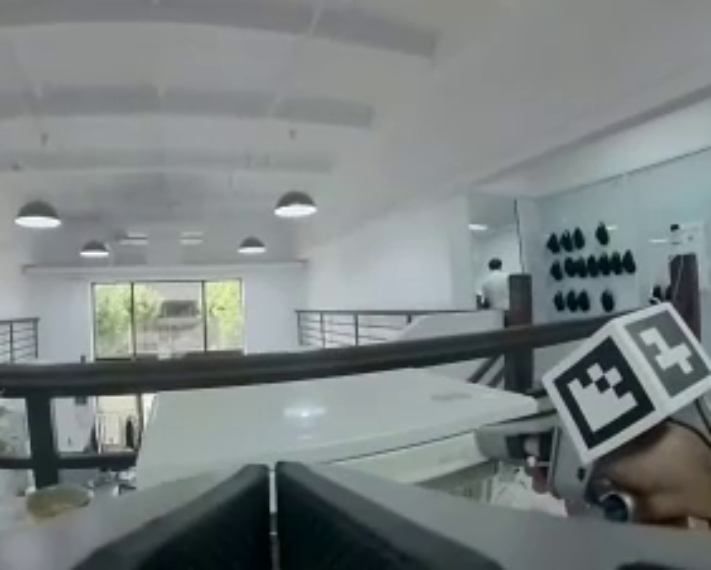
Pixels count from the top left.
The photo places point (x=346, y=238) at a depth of 590 centimetres.
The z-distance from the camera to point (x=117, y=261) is 548 centimetres.
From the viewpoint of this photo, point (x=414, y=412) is 41 centimetres away.
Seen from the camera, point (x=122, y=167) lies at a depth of 425 centimetres.
